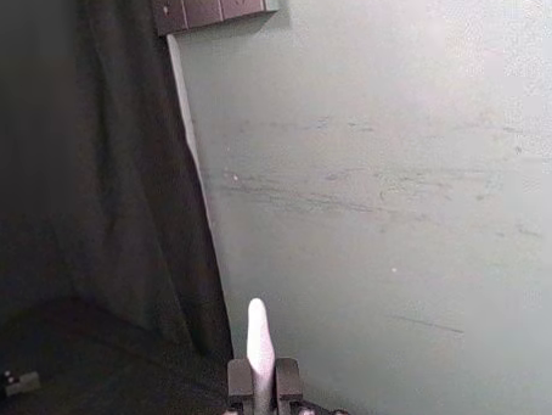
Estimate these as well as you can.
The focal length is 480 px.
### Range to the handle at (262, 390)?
Approx. 150 millimetres

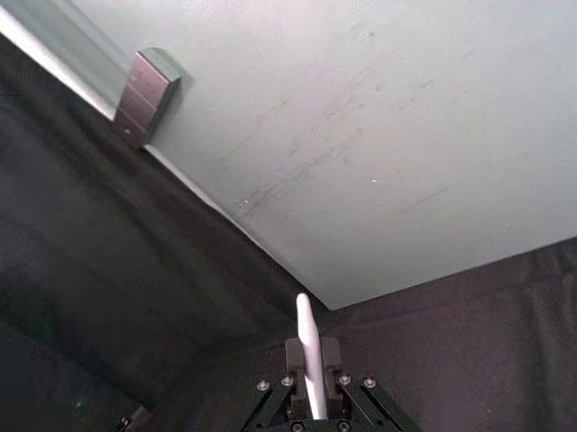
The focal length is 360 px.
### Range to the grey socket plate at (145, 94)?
Approx. 781 millimetres

